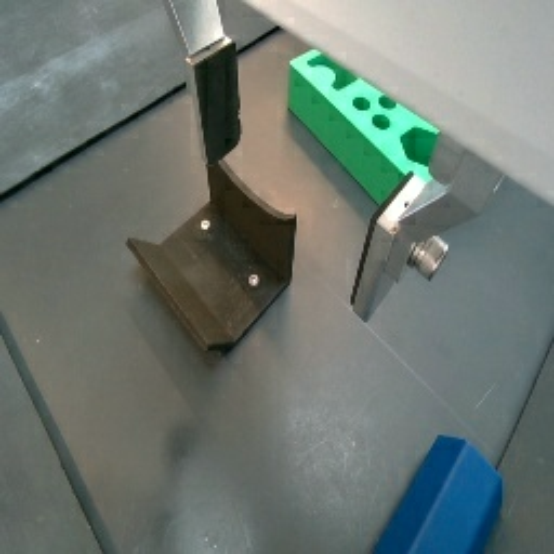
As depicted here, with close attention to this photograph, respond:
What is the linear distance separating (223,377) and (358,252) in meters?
0.174

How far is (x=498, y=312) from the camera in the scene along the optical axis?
333 mm

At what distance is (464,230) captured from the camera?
380 millimetres

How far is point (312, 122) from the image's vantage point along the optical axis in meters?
0.440

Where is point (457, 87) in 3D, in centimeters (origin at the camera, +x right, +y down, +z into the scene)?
(3.6, -2.7, 6.4)

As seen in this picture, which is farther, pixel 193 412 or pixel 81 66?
pixel 81 66

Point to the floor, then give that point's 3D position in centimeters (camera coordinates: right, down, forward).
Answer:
[130, 455], at (-11.2, 10.7, 26.8)

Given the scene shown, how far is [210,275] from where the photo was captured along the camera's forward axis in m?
0.337

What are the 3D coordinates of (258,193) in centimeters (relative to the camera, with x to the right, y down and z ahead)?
(-1.4, -7.4, 40.0)

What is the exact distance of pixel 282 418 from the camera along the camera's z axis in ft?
0.931

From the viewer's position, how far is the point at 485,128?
63 mm

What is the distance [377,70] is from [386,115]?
0.350m

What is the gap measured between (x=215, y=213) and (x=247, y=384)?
0.151 meters

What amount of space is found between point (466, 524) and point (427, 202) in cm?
19.2

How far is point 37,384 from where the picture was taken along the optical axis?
293 millimetres

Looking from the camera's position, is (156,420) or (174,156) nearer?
(156,420)

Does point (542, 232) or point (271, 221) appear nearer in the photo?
point (271, 221)

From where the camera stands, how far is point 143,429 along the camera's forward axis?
0.910 ft
